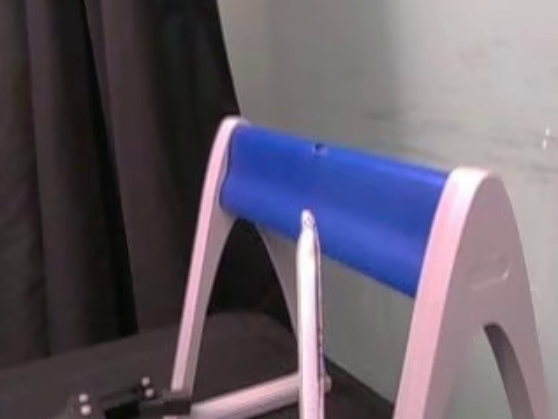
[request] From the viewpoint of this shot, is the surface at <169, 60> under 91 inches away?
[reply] Yes.
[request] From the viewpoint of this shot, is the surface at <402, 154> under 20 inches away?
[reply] No.
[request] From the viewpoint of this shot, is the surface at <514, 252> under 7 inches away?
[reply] No.
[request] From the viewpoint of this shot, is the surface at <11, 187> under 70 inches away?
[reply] Yes.
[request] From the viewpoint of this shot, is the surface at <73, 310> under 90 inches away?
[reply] Yes.
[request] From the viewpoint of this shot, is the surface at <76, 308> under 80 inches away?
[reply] Yes.
